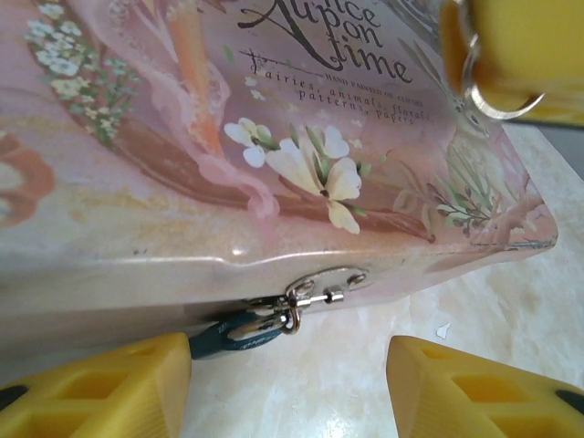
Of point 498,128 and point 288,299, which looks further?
point 498,128

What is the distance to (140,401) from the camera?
64 millimetres

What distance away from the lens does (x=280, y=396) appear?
144mm

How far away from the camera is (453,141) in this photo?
0.131 meters

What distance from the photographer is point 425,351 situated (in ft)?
0.263

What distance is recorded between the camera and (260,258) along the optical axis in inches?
2.64

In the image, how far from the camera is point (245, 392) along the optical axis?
138mm

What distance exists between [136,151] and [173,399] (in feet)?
0.184

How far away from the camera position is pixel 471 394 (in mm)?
72

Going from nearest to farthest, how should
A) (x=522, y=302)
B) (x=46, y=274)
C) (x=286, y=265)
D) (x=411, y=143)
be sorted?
(x=46, y=274) → (x=286, y=265) → (x=411, y=143) → (x=522, y=302)

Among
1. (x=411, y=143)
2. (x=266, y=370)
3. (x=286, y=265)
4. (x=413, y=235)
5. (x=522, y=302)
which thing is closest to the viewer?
(x=286, y=265)

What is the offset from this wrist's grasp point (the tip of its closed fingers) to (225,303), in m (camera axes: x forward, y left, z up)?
(0.004, 0.017, 0.012)

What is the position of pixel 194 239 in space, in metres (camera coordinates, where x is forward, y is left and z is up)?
(0.062, 0.016, -0.003)

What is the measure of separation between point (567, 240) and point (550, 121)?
383 millimetres

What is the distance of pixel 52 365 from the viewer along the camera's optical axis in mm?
111

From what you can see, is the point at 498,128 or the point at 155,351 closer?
the point at 155,351

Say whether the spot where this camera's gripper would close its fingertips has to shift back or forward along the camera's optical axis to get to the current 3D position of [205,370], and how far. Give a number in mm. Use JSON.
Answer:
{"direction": "forward", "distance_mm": 40}

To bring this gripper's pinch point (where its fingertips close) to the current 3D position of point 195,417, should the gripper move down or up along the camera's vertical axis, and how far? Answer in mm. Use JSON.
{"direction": "down", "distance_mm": 35}

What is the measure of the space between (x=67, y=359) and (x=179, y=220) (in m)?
0.085

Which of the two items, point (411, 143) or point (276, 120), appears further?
point (411, 143)

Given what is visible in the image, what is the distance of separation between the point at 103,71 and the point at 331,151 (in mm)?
54

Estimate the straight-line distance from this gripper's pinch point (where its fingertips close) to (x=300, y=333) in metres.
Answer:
0.070

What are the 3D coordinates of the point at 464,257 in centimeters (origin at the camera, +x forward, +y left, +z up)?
(11.2, -5.6, -1.1)

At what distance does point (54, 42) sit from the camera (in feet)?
0.211

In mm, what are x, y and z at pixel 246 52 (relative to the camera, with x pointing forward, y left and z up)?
(93, 10, 44)

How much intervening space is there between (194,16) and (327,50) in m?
0.044
